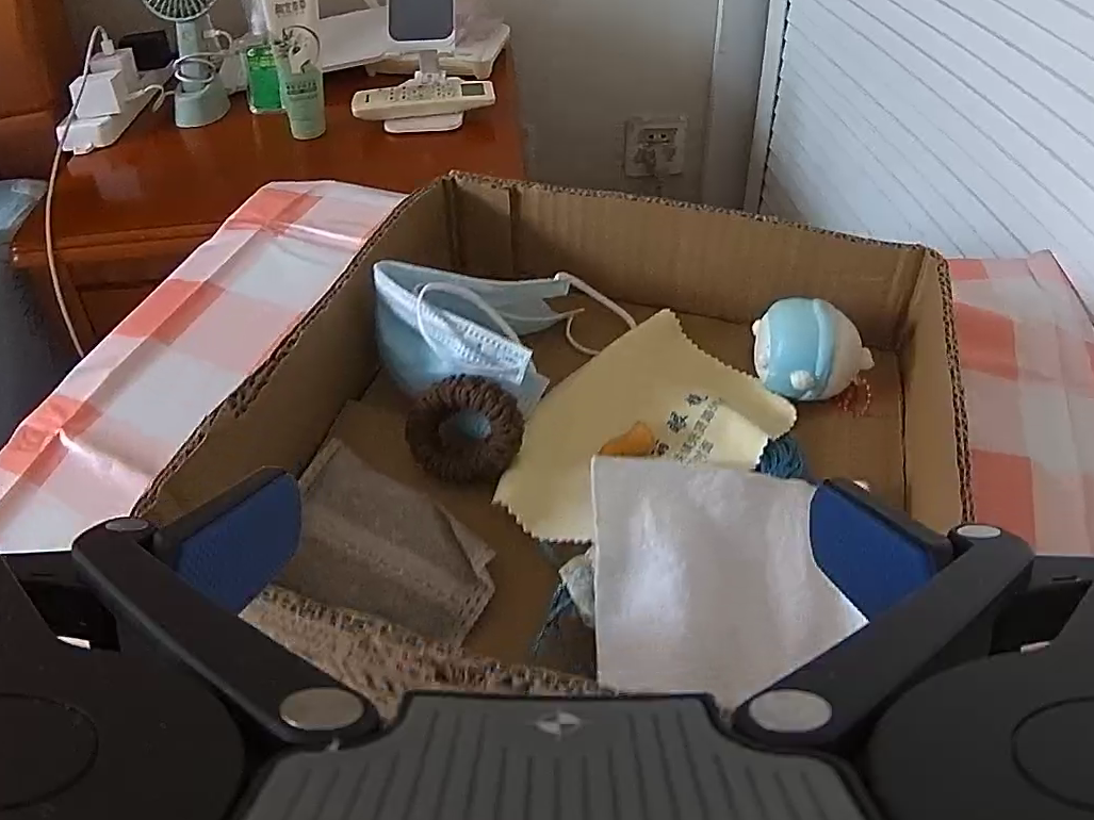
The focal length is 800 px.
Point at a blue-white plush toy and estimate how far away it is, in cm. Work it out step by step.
Location: (803, 348)
Edges: (769, 306), (840, 394)
Span in the image = √((840 − 769)² + (394 − 306)²) = 113 px
Real span ≈ 5.0 cm
Distance = focal length × real span ÷ span in the image = 800 × 5.0 ÷ 113 = 35.4 cm
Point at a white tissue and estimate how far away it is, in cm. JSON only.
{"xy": [713, 577], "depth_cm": 25.1}
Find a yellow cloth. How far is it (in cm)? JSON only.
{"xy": [670, 407], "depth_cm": 34.2}
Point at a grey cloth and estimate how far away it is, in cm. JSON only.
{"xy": [382, 545], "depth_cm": 27.2}
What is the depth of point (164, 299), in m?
0.442
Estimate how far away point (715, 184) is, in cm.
111.6
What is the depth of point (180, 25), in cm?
72.0
